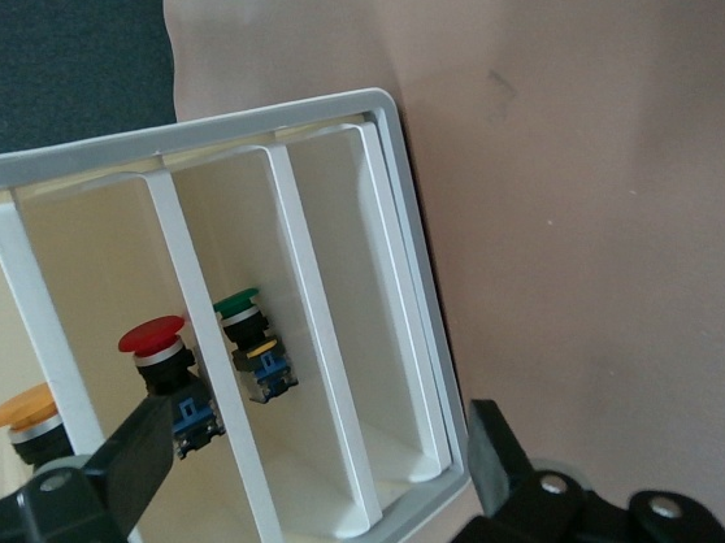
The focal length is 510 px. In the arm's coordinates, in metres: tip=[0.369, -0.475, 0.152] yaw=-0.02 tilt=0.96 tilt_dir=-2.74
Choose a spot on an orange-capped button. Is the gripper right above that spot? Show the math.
Orange-capped button: pixel (21, 409)
Where the gripper would land: (583, 275)
Error right in the picture ≈ -0.135 m
Error up in the picture ≈ -0.046 m
Picture right, in the arm's axes = (cos(yaw), sin(yaw)) = (cos(-0.02), sin(-0.02)) = (1.000, -0.020)
Picture up, in the arm's axes = (-sin(yaw), cos(yaw)) = (0.020, 1.000)
Move = error right × picture right + error up × picture up = -0.135 × (1.000, -0.020) + (-0.046) × (0.020, 1.000) = (-0.136, -0.043) m
New position = tip + move = (0.369, -0.475) + (-0.136, -0.043) = (0.233, -0.518) m
Distance to move = √((-0.136)² + (-0.043)²) = 0.143 m
Lined up (within 0.02 m)? 0.143 ≥ 0.02, so no
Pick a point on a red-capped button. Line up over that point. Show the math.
Red-capped button: pixel (150, 339)
Where the gripper would land: (583, 275)
Error right in the picture ≈ -0.153 m
Error up in the picture ≈ -0.046 m
Picture right, in the arm's axes = (cos(yaw), sin(yaw)) = (cos(-0.02), sin(-0.02)) = (1.000, -0.020)
Picture up, in the arm's axes = (-sin(yaw), cos(yaw)) = (0.020, 1.000)
Move = error right × picture right + error up × picture up = -0.153 × (1.000, -0.020) + (-0.046) × (0.020, 1.000) = (-0.154, -0.043) m
New position = tip + move = (0.369, -0.475) + (-0.154, -0.043) = (0.215, -0.518) m
Distance to move = √((-0.154)² + (-0.043)²) = 0.160 m
Lined up to begin with (within 0.02 m)? 0.160 ≥ 0.02, so no
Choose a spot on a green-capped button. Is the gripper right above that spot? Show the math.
Green-capped button: pixel (237, 302)
Where the gripper would land: (583, 275)
Error right in the picture ≈ -0.189 m
Error up in the picture ≈ -0.066 m
Picture right, in the arm's axes = (cos(yaw), sin(yaw)) = (cos(-0.02), sin(-0.02)) = (1.000, -0.020)
Picture up, in the arm's axes = (-sin(yaw), cos(yaw)) = (0.020, 1.000)
Move = error right × picture right + error up × picture up = -0.189 × (1.000, -0.020) + (-0.066) × (0.020, 1.000) = (-0.190, -0.062) m
New position = tip + move = (0.369, -0.475) + (-0.190, -0.062) = (0.179, -0.537) m
Distance to move = √((-0.190)² + (-0.062)²) = 0.200 m
Lined up (within 0.02 m)? 0.200 ≥ 0.02, so no
